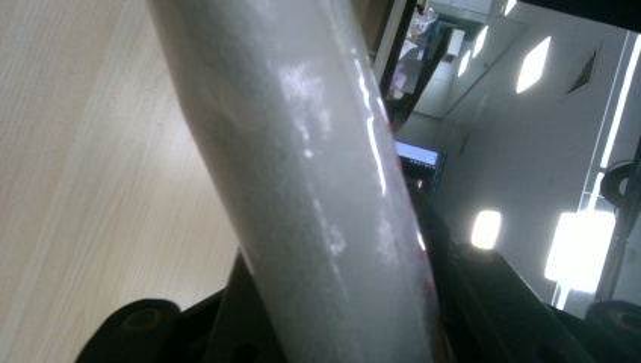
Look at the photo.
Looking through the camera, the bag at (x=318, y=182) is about 0.056 m away.
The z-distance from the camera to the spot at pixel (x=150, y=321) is 0.063 m.
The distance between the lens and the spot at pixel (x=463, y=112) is 3.816 m.
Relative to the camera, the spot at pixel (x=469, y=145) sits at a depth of 3.752 m.
